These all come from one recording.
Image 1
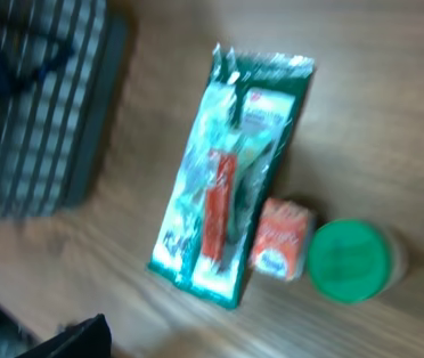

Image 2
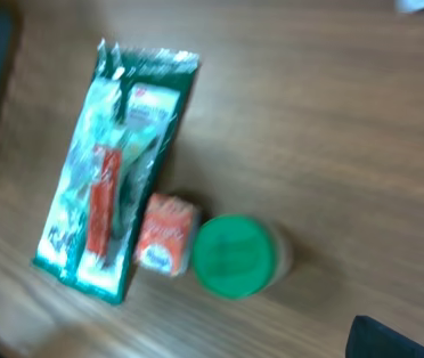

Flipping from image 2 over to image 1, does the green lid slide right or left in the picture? right
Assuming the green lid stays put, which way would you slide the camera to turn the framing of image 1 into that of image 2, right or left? right
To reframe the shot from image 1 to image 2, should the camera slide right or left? right
